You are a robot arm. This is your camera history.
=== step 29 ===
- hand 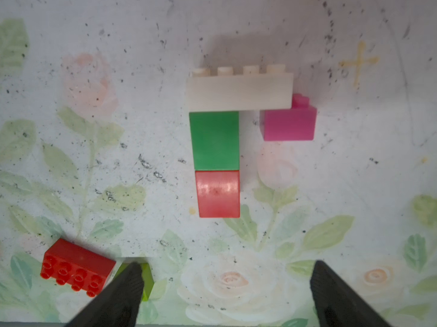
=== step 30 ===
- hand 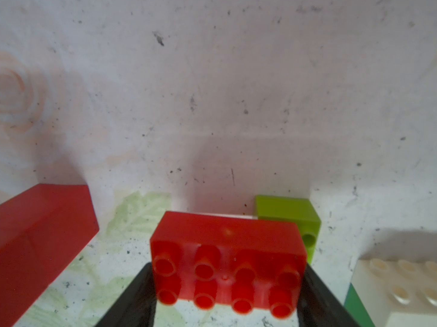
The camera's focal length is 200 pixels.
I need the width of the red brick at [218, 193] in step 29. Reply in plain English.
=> The physical width of the red brick at [218, 193] in step 29 comes out to 3.1 centimeters.
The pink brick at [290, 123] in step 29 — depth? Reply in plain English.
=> From the lens, the pink brick at [290, 123] in step 29 is about 12.7 centimeters away.
